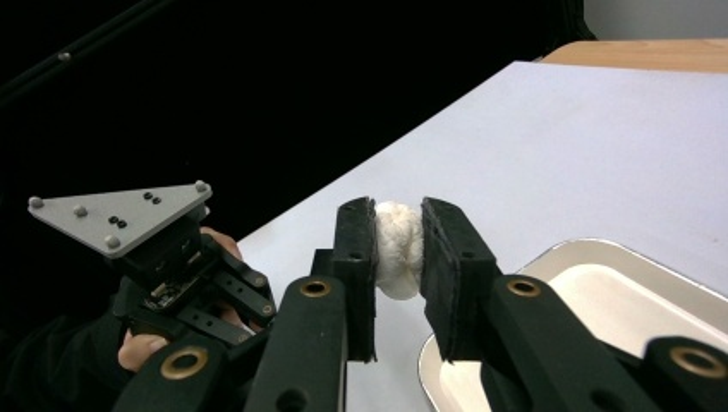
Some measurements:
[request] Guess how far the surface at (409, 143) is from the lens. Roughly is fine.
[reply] 53 centimetres.
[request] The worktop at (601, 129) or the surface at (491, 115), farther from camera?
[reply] The surface at (491, 115).
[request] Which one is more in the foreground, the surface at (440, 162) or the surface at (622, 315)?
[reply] The surface at (622, 315).
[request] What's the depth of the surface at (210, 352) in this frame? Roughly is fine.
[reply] 6 centimetres.
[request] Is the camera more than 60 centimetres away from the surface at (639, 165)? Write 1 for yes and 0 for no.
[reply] 0
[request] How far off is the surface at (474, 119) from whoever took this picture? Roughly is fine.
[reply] 50 centimetres.
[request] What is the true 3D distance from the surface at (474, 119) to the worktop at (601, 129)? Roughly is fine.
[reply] 17 centimetres.
